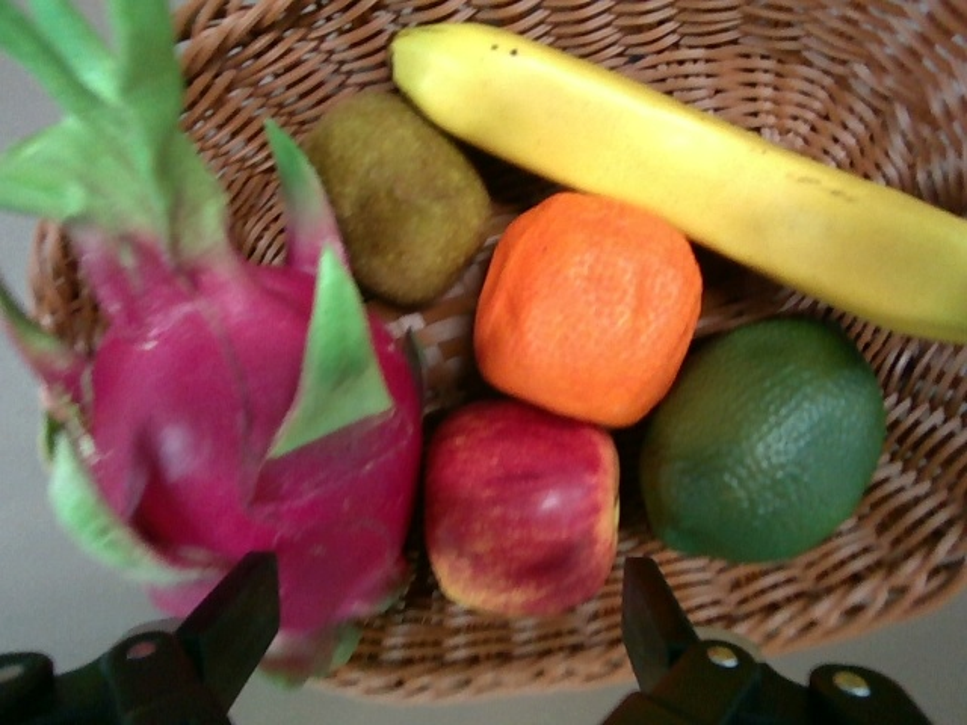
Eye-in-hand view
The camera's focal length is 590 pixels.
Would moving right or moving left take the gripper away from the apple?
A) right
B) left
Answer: B
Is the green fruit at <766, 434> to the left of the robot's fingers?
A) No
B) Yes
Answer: A
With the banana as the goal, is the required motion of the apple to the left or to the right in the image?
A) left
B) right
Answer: B
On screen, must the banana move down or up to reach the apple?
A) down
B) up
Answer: A
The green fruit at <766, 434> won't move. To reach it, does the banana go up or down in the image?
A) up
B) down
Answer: B
